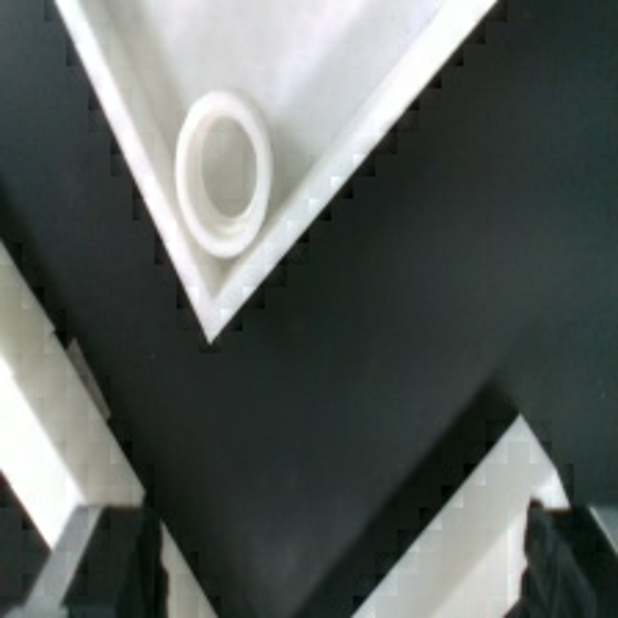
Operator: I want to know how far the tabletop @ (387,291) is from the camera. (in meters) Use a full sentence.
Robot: The distance between the lens and the tabletop @ (387,291) is 0.190 m.
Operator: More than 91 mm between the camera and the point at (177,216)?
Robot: Yes.
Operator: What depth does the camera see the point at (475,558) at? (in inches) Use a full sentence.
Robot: The distance from the camera to the point at (475,558) is 7.3 in.
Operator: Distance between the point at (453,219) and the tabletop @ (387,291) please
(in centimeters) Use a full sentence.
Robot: Between the point at (453,219) and the tabletop @ (387,291), the distance is 3.3 cm.
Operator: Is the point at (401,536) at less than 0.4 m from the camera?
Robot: Yes.
